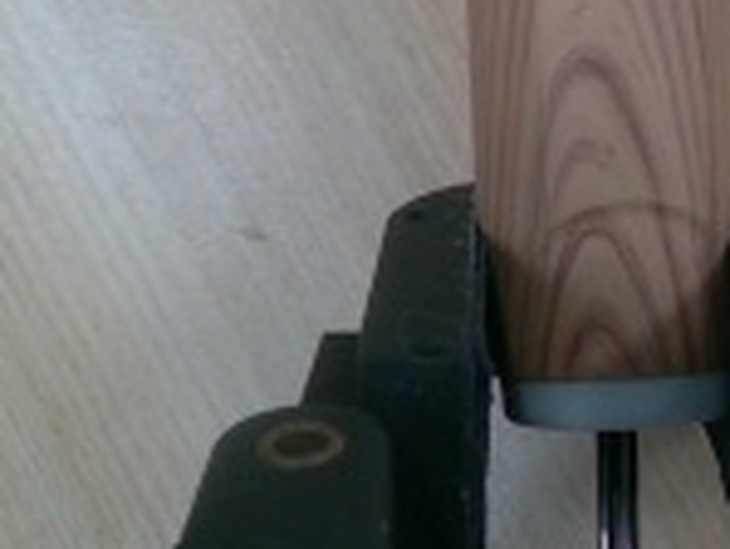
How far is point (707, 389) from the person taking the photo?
0.083 meters

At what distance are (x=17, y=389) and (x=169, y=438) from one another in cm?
2.2

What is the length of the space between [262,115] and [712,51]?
0.059 m

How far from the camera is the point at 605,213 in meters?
0.081

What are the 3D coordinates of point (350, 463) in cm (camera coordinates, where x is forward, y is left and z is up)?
(7.1, 0.1, -1.2)

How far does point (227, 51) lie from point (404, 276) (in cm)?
5.1

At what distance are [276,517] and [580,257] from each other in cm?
3.2

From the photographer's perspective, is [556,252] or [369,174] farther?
[369,174]

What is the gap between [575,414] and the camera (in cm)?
8.4

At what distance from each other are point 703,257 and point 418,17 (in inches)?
1.87

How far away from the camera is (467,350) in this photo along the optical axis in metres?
0.076

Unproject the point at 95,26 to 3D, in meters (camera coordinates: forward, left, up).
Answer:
(0.131, 0.031, 0.029)

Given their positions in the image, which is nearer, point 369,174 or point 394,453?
point 394,453

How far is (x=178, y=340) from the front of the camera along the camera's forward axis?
0.132 m

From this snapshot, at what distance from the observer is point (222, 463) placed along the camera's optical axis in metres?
0.072

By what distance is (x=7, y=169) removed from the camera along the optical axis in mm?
138

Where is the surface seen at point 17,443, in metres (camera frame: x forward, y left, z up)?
(0.142, 0.042, -0.021)

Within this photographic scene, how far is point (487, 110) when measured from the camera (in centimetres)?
8.6

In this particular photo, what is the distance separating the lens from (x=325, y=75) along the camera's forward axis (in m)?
0.120

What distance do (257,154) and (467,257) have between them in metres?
0.045

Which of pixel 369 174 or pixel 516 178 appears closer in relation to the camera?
pixel 516 178
